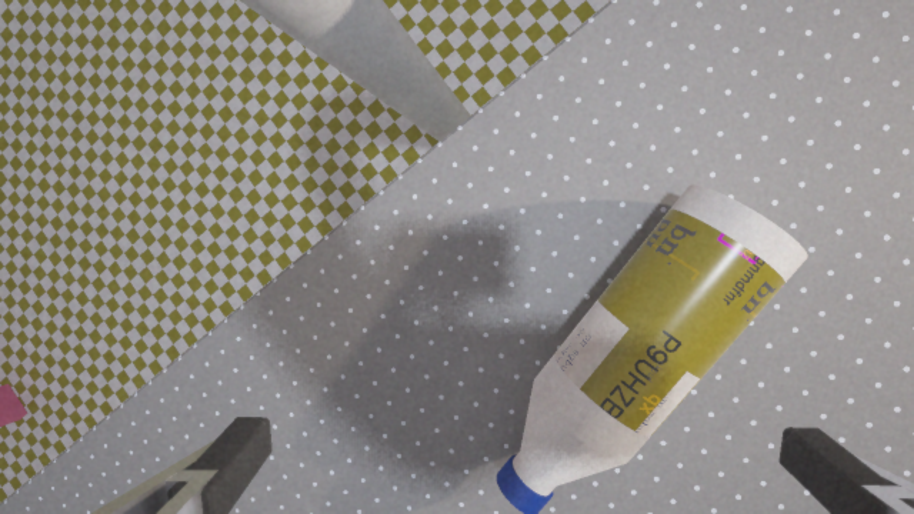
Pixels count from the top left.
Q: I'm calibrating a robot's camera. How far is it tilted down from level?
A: 78 degrees.
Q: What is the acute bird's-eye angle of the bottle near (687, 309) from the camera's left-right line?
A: 54 degrees.
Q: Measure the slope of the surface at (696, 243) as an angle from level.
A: 34 degrees.
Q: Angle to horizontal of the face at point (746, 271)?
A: 11 degrees.
